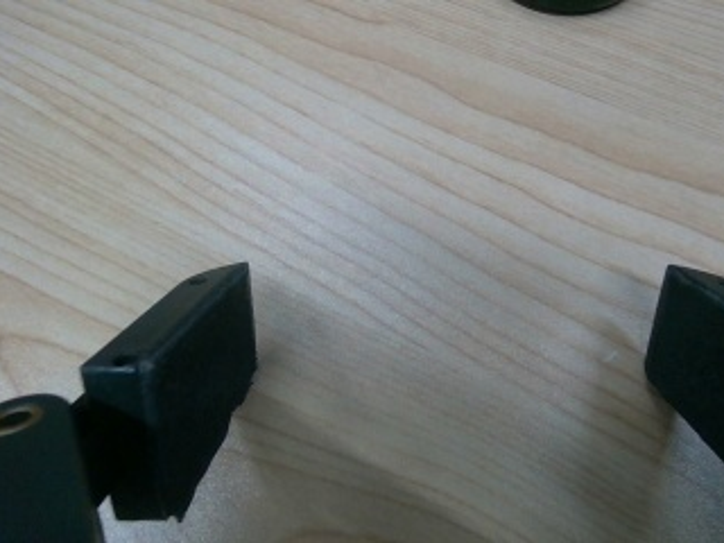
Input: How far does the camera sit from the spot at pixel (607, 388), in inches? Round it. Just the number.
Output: 4
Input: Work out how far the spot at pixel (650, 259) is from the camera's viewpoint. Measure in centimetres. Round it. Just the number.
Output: 11
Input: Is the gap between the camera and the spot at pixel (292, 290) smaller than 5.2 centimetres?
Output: No
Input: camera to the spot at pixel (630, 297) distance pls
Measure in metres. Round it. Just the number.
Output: 0.10
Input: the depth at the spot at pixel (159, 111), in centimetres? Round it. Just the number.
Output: 14
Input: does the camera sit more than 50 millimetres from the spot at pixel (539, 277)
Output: Yes
